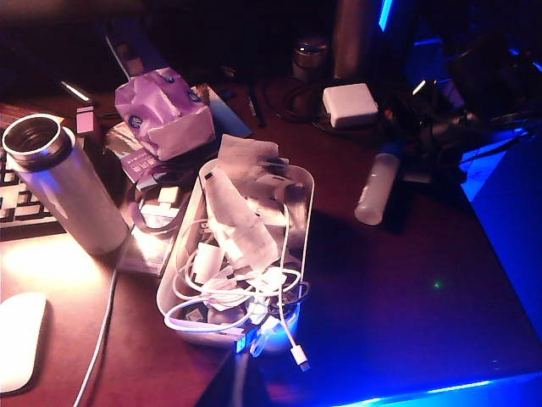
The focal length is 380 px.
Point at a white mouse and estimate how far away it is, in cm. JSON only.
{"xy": [21, 311], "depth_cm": 46.7}
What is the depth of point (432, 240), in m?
0.535
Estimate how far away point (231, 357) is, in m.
0.451
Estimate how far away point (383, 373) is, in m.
0.440
